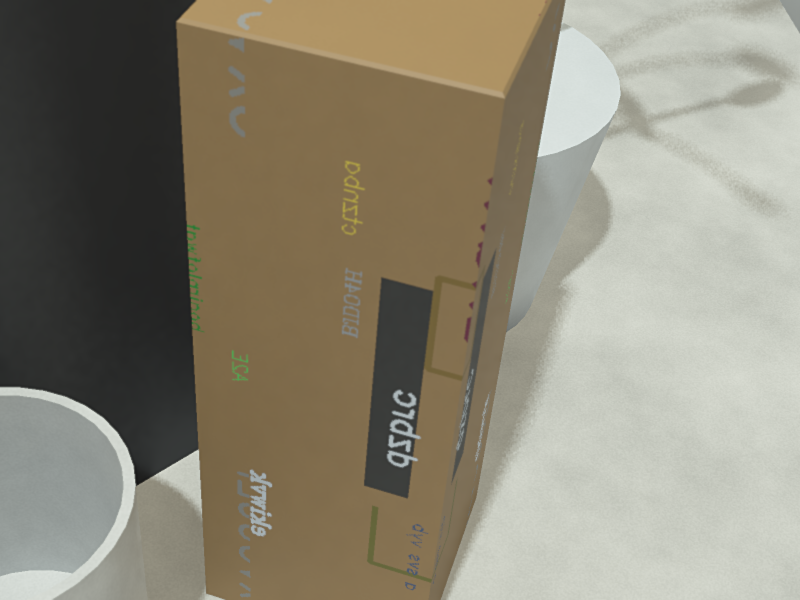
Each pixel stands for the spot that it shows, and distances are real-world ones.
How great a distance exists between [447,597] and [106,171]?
0.177 metres

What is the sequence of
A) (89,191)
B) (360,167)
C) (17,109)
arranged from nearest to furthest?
(360,167) < (17,109) < (89,191)

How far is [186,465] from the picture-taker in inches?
17.41

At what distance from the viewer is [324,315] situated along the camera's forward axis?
1.003ft

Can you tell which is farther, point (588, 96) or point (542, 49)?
point (588, 96)

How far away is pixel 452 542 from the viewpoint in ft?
1.295

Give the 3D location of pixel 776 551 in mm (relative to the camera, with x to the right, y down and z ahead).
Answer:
(131, 88, 433)

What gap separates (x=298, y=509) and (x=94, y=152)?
116 mm

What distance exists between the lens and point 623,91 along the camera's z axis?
2.133 ft

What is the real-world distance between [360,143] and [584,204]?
31.9 cm

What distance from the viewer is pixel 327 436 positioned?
334 millimetres

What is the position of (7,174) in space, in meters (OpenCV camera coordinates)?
(-0.101, -0.032, 0.321)

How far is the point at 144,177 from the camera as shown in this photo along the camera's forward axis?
356 mm

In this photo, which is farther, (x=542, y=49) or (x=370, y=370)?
(x=370, y=370)

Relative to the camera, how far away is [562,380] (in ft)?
1.601

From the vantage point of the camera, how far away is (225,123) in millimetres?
277

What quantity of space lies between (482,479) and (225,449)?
12.6cm

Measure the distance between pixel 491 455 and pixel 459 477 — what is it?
0.313ft

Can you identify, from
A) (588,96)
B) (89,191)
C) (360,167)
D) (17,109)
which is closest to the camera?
(360,167)

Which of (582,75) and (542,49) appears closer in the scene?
(542,49)

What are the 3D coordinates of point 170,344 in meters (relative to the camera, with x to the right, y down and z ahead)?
(-0.075, 0.014, 0.405)

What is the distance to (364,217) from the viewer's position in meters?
0.282

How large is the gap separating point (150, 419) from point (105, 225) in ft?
0.290
